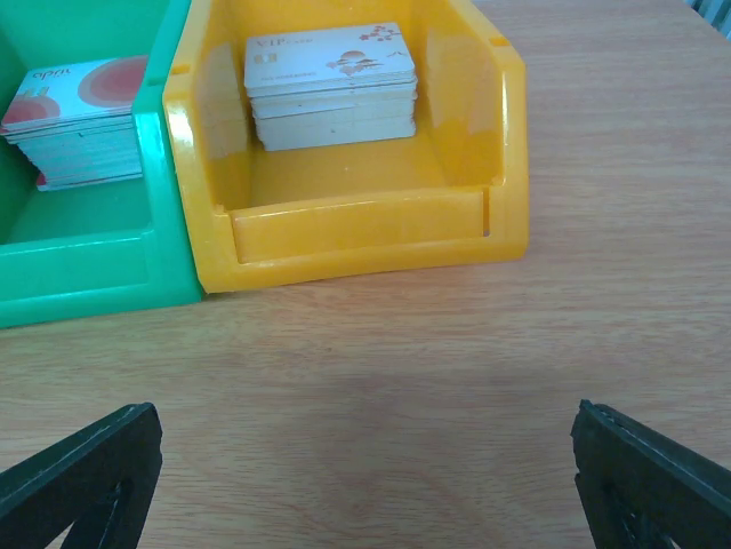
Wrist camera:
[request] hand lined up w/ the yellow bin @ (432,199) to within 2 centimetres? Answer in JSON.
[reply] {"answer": false}
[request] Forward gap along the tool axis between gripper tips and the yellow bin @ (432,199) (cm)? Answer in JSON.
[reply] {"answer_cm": 8.5}
